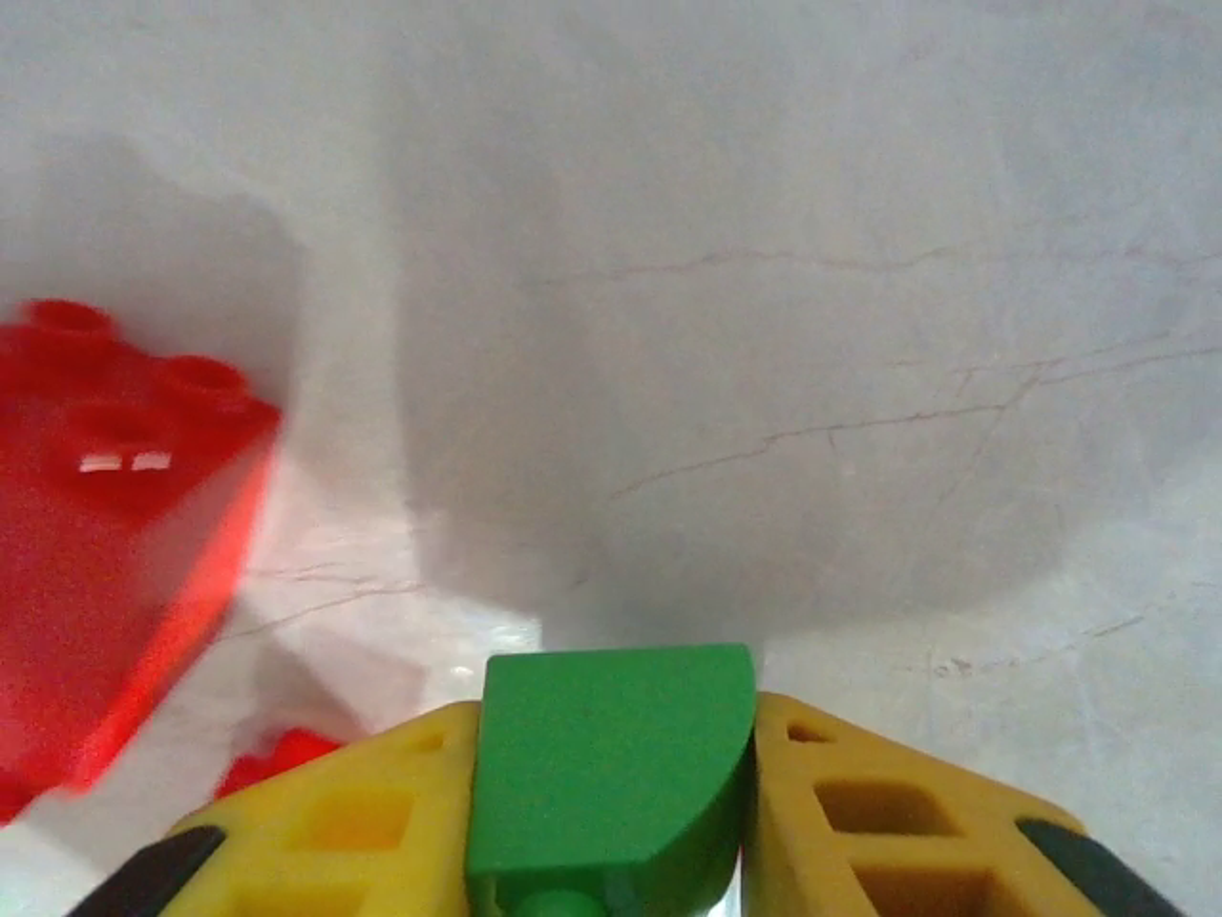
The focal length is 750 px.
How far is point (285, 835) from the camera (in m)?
0.061
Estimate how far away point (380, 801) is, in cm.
7.0
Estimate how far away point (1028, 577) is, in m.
0.100
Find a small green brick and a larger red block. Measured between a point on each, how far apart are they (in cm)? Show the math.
Small green brick: pixel (613, 759), depth ≈ 7.7 cm
Larger red block: pixel (134, 453), depth ≈ 7.3 cm
Difference in the image plane ≈ 5.7 cm
Depth difference = 7.7 - 7.3 = 0.4 cm
Distance = √(difference in the image plane² + depth difference²) = √(5.7² + 0.4²) = 5.7 cm
